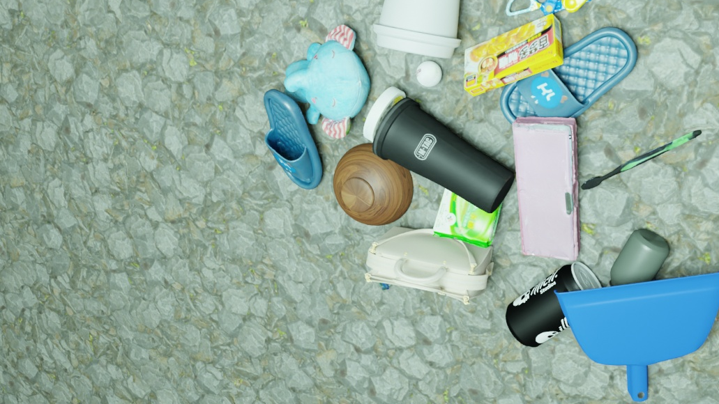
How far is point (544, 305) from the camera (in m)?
0.966
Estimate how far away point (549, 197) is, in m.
0.941
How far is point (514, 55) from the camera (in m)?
0.912
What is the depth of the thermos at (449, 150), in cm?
98.5
